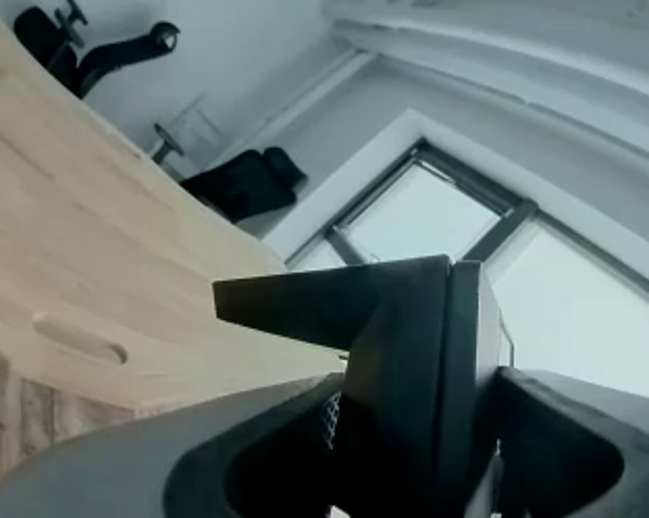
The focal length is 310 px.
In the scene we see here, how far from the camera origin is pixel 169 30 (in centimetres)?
168.1

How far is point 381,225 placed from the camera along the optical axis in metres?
1.955

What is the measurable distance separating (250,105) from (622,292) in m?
2.787

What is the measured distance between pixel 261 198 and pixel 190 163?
0.796m

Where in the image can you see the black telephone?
(406, 354)

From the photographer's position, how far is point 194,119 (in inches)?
89.50

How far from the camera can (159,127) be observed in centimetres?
154.0

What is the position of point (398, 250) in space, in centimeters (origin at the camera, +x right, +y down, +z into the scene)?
(42.6, -4.5, 180.9)

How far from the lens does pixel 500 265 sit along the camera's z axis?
1399 mm

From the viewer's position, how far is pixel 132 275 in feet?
1.702

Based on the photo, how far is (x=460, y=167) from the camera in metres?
1.715

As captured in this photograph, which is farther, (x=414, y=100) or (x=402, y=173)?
(x=402, y=173)

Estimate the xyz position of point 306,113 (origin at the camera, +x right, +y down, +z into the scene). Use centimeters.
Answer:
(-17.3, -110.8, 231.2)

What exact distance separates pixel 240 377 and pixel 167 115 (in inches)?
91.06

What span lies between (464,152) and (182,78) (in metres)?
2.047

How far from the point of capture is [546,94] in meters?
0.973

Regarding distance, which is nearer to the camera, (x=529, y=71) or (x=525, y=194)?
(x=529, y=71)

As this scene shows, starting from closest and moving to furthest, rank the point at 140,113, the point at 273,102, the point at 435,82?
1. the point at 435,82
2. the point at 140,113
3. the point at 273,102
